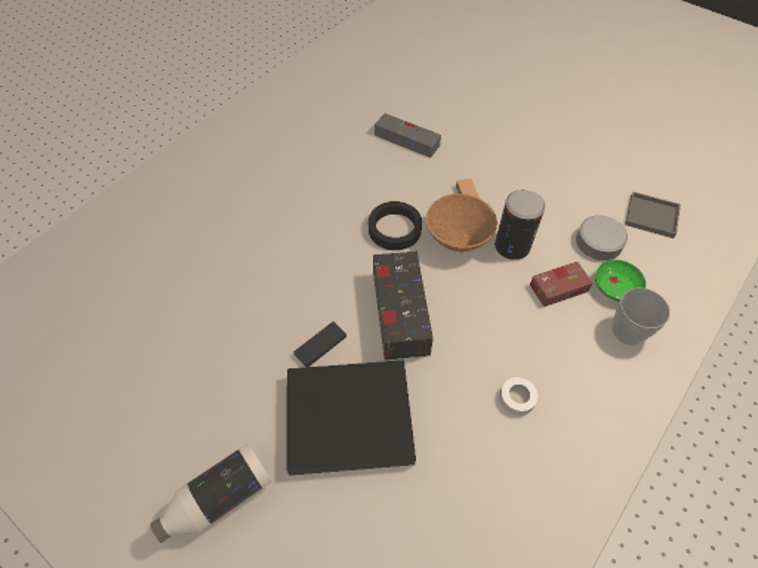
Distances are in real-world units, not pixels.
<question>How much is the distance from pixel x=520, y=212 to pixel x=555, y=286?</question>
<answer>143 mm</answer>
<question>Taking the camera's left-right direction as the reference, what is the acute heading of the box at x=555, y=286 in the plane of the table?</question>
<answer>21°</answer>
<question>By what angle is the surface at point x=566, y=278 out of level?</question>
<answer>0°</answer>
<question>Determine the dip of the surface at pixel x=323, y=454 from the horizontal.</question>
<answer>0°</answer>
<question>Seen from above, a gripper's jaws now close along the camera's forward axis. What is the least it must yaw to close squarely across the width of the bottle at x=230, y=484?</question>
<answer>37°</answer>
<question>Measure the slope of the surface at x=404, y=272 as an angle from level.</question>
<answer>0°</answer>
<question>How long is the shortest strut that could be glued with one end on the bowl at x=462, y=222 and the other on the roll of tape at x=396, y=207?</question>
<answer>21 mm</answer>
